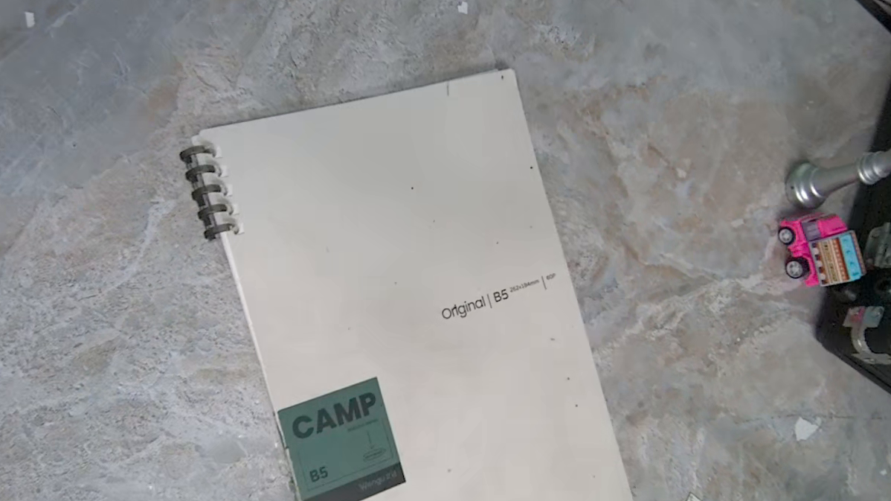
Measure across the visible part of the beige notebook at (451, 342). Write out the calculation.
Physical size ~ 18.8 cm
Opposite edges: (269, 393), (578, 308)
Size in pixels = sqrt((578 - 269)**2 + (393 - 308)**2) = 320 px
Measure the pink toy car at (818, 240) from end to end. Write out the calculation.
Physical size ~ 4.6 cm
Opposite edges: (812, 214), (829, 285)
Size in pixels = sqrt((829 - 812)**2 + (285 - 214)**2) = 73 px
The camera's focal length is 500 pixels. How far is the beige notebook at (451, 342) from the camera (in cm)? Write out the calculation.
Distance from the camera = focal length * physical size / size in pixels = 500 * 18.8 / 320 = 29.4 cm
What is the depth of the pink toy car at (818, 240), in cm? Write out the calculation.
Distance from the camera = focal length * physical size / size in pixels = 500 * 4.6 / 73 = 31.5 cm
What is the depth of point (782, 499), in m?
0.34
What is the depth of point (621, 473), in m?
0.31
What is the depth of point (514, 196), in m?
0.31
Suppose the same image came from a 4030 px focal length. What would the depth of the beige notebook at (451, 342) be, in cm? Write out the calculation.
Distance from the camera = focal length * physical size / size in pixels = 4030 * 18.8 / 320 = 236.8 cm
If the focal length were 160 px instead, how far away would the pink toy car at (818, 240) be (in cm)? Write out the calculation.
Distance from the camera = focal length * physical size / size in pixels = 160 * 4.6 / 73 = 10.1 cm
